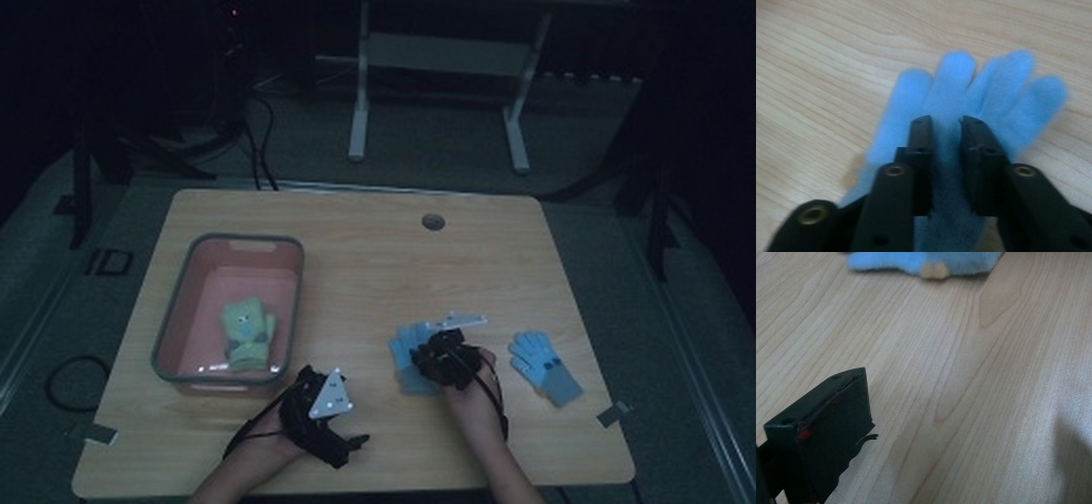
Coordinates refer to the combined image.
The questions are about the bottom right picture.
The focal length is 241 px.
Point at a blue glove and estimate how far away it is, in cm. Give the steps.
Position in the image: (930, 254)
Endpoints: (848, 258), (999, 258)
Apparent span = 999 - 848 = 151 px
True span ~ 10.3 cm
Depth = focal length * true span / apparent span = 241 * 10.3 / 151 = 16.4 cm
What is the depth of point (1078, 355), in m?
0.12
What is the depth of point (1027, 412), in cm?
10.9
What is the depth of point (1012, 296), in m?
0.14
